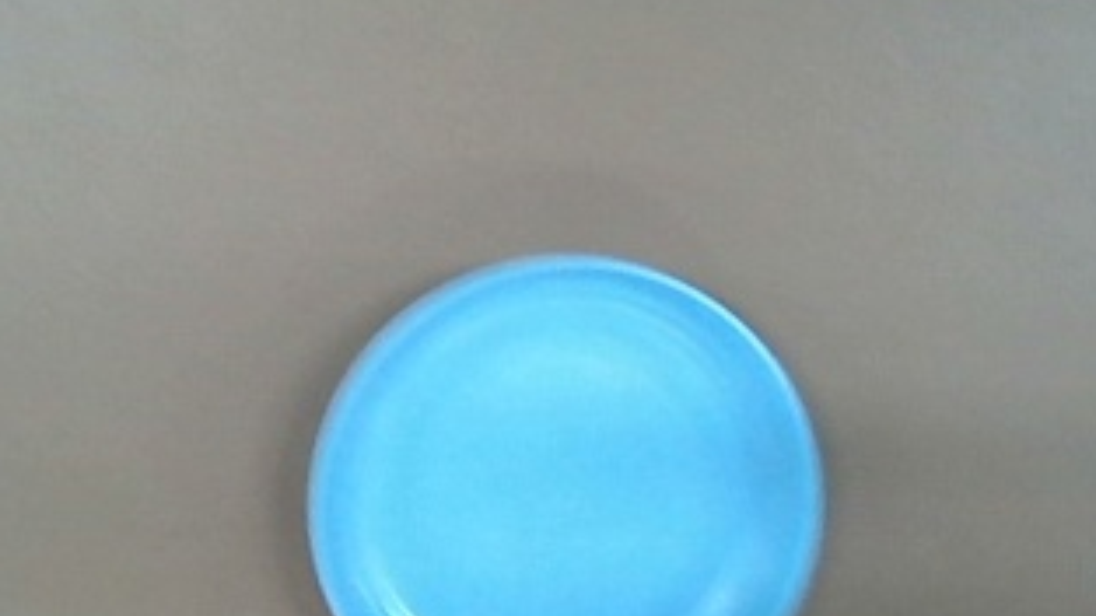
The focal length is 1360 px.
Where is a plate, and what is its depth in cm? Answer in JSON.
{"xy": [565, 505], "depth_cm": 54.2}
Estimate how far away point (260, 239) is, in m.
0.53
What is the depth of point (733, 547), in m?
0.55
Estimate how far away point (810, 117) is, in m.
0.53
